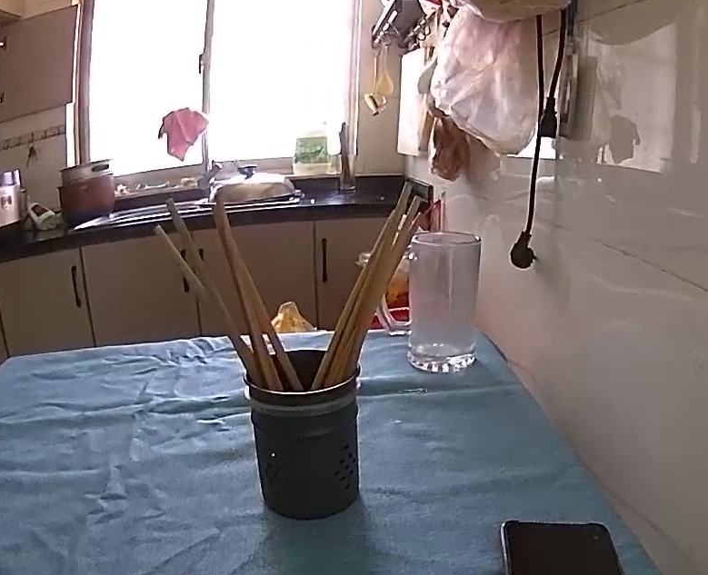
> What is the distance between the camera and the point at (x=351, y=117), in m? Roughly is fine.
It's 2.1 metres away.
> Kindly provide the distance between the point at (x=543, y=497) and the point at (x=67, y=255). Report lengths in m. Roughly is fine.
Approximately 1.6 metres.
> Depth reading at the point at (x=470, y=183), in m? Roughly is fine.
The camera is 1.2 metres from the point at (x=470, y=183).
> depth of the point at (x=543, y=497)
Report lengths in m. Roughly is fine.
About 0.4 metres from the camera.
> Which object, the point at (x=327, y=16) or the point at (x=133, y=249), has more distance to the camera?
The point at (x=327, y=16), by depth.
